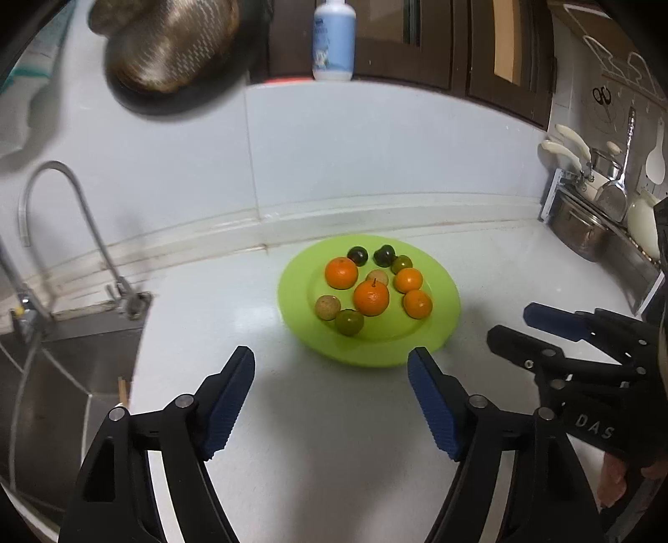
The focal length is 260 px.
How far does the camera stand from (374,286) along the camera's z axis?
273 millimetres

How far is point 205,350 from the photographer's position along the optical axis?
0.253m

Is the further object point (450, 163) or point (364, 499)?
point (450, 163)

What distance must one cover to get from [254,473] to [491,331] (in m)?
0.208

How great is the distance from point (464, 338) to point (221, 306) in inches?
11.74

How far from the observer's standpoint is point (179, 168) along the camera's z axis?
29.0 cm

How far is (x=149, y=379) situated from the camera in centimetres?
21.8

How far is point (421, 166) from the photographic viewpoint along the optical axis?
388 millimetres

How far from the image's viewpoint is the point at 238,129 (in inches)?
11.11

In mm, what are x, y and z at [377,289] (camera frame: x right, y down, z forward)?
(50, 6, 273)

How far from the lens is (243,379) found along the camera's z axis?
9.8 centimetres

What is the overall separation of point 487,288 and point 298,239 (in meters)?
0.303

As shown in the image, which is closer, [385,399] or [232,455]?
[232,455]

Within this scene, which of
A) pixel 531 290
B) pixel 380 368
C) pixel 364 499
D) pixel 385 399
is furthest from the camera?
pixel 531 290

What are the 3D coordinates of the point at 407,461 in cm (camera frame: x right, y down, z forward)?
(6.4, 14.9, 17.0)

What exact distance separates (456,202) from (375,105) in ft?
0.830

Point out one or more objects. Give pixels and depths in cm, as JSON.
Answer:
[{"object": "small olive-green fruit", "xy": [350, 322], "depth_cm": 25.4}]

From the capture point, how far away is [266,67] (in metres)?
0.276
